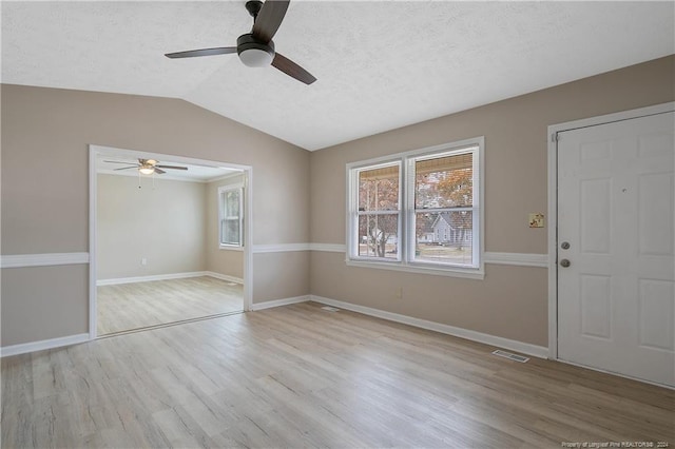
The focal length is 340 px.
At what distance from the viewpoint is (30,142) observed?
3.48 metres

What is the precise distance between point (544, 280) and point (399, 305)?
70.2 inches

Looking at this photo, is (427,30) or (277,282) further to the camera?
(277,282)

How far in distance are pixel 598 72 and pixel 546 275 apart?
6.00 ft

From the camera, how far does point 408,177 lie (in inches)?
175

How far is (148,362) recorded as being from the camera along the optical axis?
10.5ft

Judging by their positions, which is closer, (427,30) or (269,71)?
(427,30)

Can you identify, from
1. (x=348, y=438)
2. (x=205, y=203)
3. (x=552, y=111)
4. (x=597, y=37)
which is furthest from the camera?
(x=205, y=203)

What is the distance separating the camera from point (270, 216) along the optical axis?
5.38m

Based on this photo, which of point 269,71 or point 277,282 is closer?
point 269,71

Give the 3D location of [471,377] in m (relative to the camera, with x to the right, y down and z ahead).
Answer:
(1.11, 1.27, 2.83)

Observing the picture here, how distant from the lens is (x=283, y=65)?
264cm

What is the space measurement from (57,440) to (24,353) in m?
2.00

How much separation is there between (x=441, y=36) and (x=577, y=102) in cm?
144

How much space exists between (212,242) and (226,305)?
131 inches

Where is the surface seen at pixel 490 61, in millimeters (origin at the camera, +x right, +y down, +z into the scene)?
(1321, -1403, 2955)

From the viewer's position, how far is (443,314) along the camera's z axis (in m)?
4.03

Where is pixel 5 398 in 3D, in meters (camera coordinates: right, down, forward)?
(-2.41, 1.27, 2.50)

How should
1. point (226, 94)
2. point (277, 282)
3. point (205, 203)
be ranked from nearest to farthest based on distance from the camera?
point (226, 94) → point (277, 282) → point (205, 203)

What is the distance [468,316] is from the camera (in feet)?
12.5

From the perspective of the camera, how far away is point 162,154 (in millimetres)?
4289

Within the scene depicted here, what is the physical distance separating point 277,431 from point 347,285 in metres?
3.19

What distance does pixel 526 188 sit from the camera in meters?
3.38
